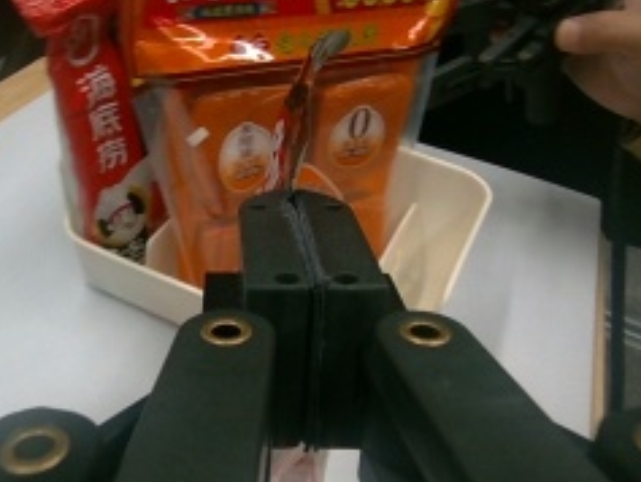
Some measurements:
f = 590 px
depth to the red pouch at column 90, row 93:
289 mm
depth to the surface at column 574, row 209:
532 mm
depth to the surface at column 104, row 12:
278 mm
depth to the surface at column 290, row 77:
293 mm
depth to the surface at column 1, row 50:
1392 mm
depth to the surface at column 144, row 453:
56 mm
